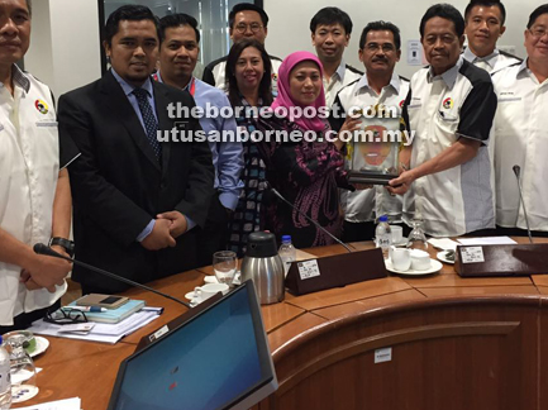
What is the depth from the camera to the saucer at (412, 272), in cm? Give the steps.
Opposite edges: (385, 266), (443, 266)
True size parallel to the image plane ~ 20.4 cm
Apparent size = 443 - 385 = 58 px
Focal length ~ 600 px
Distance from the camera = focal length * true size / apparent size = 600 * 20.4 / 58 = 211.0 cm
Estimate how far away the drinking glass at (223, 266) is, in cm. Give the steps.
Opposite edges: (228, 250), (228, 285)
True size parallel to the image plane ~ 11.2 cm
Apparent size = 285 - 250 = 35 px
Distance from the camera = focal length * true size / apparent size = 600 * 11.2 / 35 = 192.0 cm
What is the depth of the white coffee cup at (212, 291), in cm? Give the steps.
Opposite edges: (197, 297), (229, 286)
True size parallel to the image plane ~ 10.8 cm
Apparent size = sqrt((229 - 197)**2 + (297 - 286)**2) = 34 px
Distance from the camera = focal length * true size / apparent size = 600 * 10.8 / 34 = 190.6 cm
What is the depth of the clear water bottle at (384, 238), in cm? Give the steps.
Opposite edges: (385, 214), (384, 255)
True size parallel to the image plane ~ 15.9 cm
Apparent size = sqrt((385 - 384)**2 + (255 - 214)**2) = 41 px
Distance from the camera = focal length * true size / apparent size = 600 * 15.9 / 41 = 232.7 cm
